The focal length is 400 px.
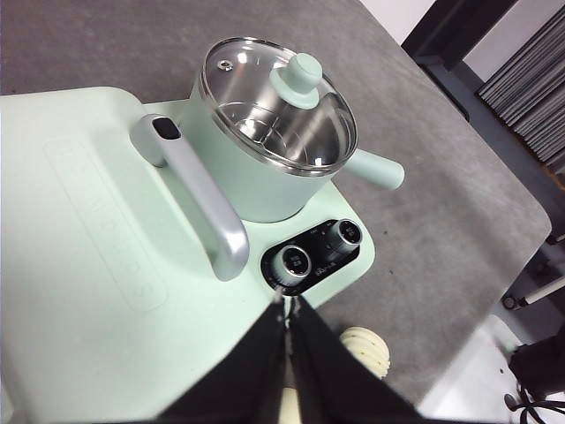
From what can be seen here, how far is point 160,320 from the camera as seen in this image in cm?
26.5

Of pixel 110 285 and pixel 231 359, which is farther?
pixel 110 285

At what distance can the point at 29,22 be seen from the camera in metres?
0.467

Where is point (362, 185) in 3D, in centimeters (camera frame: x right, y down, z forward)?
(11.0, -4.1, 60.1)

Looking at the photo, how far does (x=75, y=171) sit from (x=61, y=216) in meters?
0.040

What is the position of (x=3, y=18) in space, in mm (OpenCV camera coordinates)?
(-325, -221, 453)

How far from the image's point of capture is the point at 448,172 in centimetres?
74.0

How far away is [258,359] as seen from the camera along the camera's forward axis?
8.4 centimetres

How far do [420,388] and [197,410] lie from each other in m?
0.441

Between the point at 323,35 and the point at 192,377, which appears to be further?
the point at 323,35

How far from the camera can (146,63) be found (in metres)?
0.521

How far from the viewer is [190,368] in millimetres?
258

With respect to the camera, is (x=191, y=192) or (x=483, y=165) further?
(x=483, y=165)

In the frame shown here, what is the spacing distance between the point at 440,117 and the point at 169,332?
2.522 feet

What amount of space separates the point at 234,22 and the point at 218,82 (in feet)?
1.238

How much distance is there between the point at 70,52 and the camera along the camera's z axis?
1.546ft

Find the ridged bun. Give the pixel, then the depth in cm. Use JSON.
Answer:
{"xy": [366, 349], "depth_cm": 40.6}

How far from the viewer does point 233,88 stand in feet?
1.220
